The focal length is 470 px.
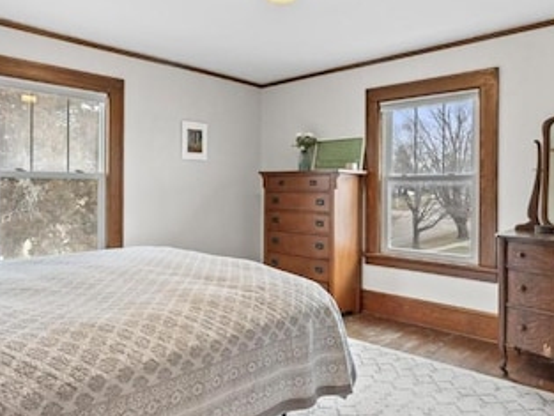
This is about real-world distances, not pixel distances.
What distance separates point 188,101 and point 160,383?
3.49 meters

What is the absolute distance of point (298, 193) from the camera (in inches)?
176

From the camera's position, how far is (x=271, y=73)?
4862 mm

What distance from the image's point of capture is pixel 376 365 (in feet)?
10.7

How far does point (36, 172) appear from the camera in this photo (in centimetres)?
360

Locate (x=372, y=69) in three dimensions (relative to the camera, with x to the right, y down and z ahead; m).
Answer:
(0.89, -1.30, 4.42)

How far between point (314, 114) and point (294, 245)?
139 cm

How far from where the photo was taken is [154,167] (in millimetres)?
4359

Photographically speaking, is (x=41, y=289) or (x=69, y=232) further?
(x=69, y=232)

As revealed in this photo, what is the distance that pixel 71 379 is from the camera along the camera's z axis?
1.38m

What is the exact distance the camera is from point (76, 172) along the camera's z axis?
12.7 feet

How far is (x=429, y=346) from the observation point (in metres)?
3.68

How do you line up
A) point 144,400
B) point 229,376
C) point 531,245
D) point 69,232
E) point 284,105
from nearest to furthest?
1. point 144,400
2. point 229,376
3. point 531,245
4. point 69,232
5. point 284,105

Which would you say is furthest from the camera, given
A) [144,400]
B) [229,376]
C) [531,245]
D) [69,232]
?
[69,232]

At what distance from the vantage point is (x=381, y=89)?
4349 millimetres

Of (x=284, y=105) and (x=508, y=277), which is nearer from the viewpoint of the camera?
(x=508, y=277)

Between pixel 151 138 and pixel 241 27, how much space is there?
142 cm

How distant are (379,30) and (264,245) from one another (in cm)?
232

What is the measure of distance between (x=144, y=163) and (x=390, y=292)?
253 centimetres

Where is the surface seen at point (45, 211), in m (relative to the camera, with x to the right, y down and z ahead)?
(-1.82, 0.02, 3.69)

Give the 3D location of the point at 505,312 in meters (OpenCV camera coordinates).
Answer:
(1.47, 0.67, 3.12)

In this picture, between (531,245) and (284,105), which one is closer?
(531,245)

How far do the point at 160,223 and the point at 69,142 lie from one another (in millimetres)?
1080
